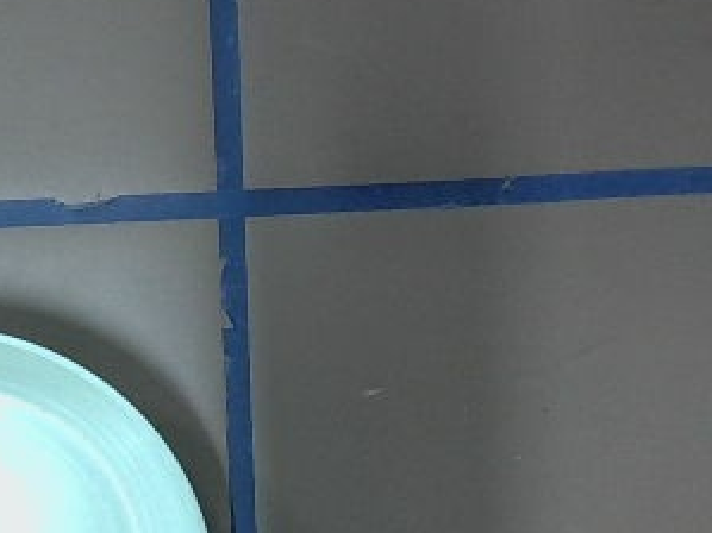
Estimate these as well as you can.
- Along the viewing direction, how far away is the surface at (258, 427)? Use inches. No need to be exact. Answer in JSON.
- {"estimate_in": 17}
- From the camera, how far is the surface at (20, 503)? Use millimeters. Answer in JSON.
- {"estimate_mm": 408}
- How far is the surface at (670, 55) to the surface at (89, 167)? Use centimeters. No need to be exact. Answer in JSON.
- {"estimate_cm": 21}
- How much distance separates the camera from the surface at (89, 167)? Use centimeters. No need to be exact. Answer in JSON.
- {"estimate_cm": 40}
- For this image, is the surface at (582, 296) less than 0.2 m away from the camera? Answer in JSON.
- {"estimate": false}
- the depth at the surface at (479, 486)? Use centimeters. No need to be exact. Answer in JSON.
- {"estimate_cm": 43}
